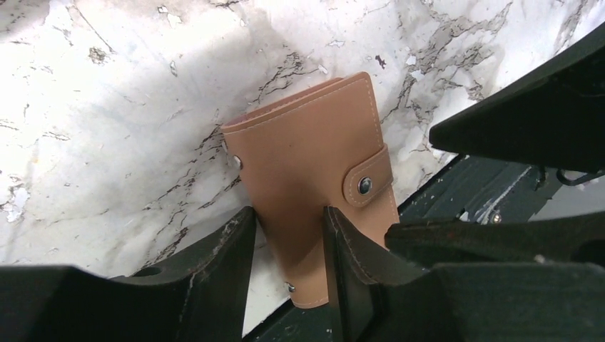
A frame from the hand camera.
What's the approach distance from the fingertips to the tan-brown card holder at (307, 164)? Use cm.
1.0 cm
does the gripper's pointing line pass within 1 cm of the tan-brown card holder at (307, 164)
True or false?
false
